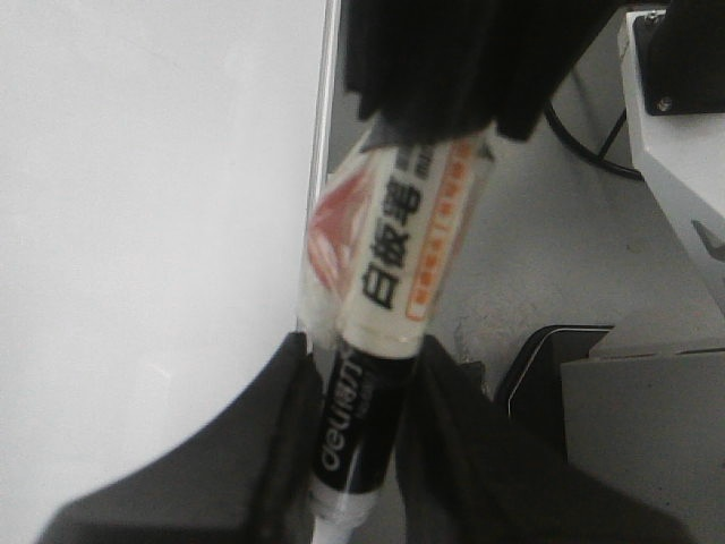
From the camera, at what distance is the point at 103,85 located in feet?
1.095

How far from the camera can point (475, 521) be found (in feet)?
0.212

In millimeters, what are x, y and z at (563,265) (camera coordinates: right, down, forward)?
(402, 38, 1120)

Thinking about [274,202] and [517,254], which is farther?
[517,254]

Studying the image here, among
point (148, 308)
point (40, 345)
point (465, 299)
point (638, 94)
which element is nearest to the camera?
point (40, 345)

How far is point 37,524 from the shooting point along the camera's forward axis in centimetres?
26.6

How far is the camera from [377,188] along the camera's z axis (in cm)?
9.6

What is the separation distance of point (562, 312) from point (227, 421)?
108.7 centimetres

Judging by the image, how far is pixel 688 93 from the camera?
1.158 feet

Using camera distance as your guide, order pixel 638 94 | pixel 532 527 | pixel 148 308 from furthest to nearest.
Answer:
pixel 638 94 → pixel 148 308 → pixel 532 527

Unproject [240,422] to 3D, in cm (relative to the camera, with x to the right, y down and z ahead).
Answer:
(-1.9, 2.7, 8.5)

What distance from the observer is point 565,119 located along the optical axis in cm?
122.4

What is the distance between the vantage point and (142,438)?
0.315 meters

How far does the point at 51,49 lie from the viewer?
31.3 cm

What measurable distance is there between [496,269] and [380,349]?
1.065 m

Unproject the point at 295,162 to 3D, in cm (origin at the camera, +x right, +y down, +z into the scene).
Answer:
(-5.6, -6.9, 45.3)

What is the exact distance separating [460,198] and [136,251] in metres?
0.281

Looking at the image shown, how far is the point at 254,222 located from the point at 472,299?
2.550ft

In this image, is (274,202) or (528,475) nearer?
(528,475)

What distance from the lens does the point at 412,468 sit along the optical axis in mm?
100

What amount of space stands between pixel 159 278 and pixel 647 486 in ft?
1.868

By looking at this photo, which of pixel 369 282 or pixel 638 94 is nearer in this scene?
pixel 369 282

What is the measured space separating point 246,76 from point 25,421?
27.6 centimetres
